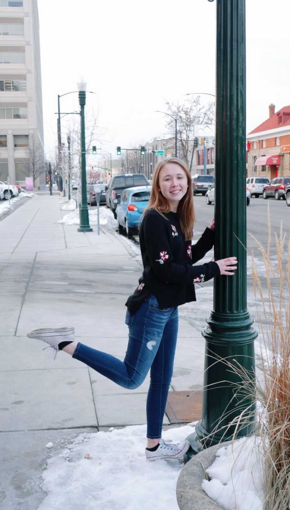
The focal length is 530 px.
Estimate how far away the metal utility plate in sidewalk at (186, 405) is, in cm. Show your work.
Opposite edges: (166, 406), (202, 406)
Physical size ≈ 27.3 cm
Size in pixels = 202 − 166 = 36 px
Depth = focal length × physical size ÷ size in pixels = 530 × 27.3 ÷ 36 = 401.9 cm
